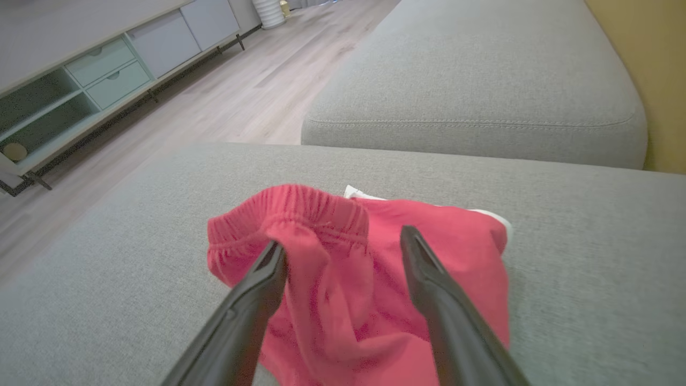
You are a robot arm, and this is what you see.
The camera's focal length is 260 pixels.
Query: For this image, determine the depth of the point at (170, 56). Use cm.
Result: 191.7
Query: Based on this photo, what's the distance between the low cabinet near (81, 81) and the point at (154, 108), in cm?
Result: 50.2
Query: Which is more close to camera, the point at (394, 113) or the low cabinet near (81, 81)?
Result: point at (394, 113)
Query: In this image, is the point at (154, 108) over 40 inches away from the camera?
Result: Yes
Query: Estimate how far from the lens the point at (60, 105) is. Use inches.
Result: 58.0
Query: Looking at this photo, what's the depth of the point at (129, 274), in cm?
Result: 27.2
